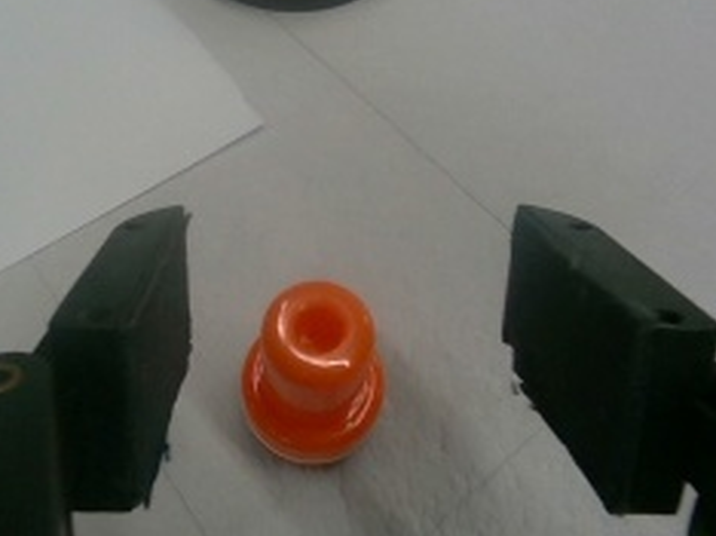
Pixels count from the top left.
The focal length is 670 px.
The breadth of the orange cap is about 2.6 centimeters.
